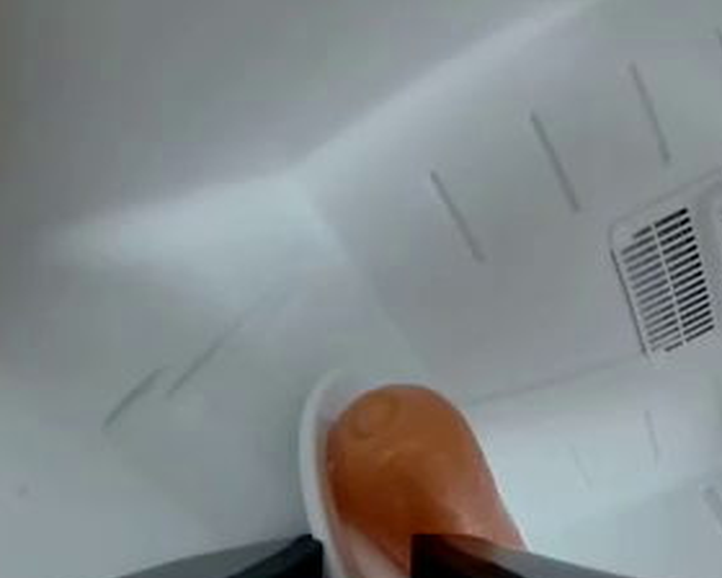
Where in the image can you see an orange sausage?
(406, 478)

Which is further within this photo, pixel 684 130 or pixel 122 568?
pixel 684 130

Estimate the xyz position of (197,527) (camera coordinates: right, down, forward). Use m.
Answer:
(-0.040, 0.057, 0.079)

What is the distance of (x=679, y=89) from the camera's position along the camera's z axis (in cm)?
16.3

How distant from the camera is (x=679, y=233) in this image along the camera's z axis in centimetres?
18.9

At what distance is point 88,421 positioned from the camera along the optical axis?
0.237ft

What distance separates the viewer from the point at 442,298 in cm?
22.9

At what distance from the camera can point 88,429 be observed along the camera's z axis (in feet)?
0.235

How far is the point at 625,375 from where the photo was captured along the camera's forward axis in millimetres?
226

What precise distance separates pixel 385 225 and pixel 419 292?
0.044 meters

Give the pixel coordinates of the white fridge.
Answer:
(192,73)

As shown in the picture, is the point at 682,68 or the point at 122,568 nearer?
the point at 122,568

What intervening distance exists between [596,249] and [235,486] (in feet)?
0.706

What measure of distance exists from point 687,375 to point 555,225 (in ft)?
0.490

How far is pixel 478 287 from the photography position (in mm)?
223

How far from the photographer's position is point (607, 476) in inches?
9.98

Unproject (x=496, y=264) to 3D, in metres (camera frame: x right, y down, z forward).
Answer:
(0.077, -0.015, 0.216)

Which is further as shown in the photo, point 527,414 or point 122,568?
point 527,414

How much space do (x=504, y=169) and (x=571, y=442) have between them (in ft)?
0.656
